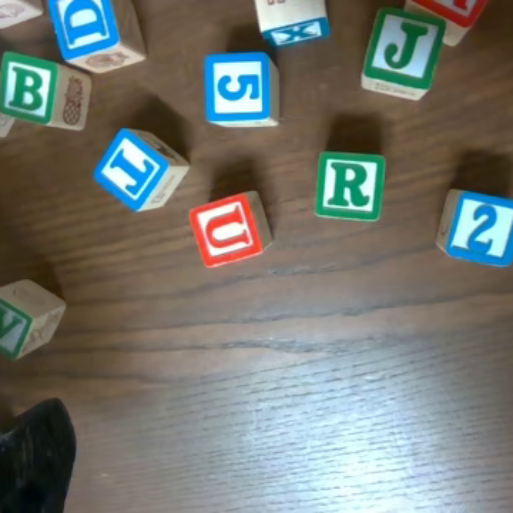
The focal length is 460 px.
> How wide is the green picture cube @ (349,171), so I know how far to open the claw in m? Leave out the unit.
0.029
> If you stretched a string from the green picture cube @ (349,171) straight to the cropped cube @ (242,73), how long would it be in m? Leave out the unit.
0.066
> What's the camera's distance to the green picture cube @ (349,171) in m? Leave out the unit.
0.210
> Say the depth of the cropped cube @ (242,73). Give it in m. Leave out the unit.
0.209
